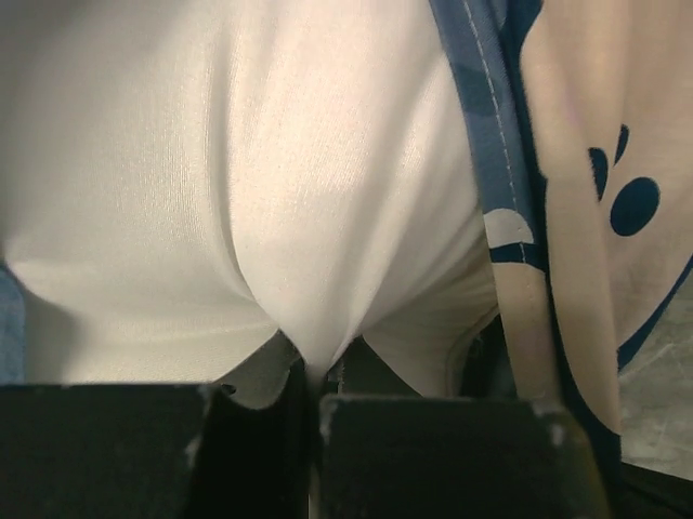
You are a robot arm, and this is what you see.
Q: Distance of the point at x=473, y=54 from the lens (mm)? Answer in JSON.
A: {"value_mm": 97}
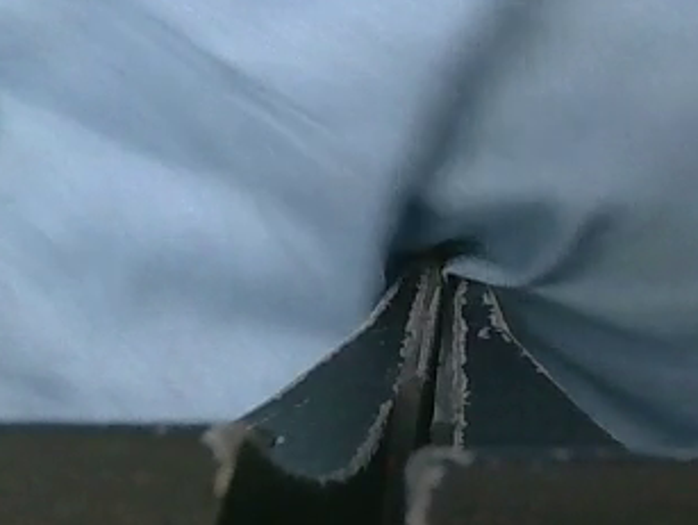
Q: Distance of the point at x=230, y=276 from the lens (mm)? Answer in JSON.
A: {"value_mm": 171}
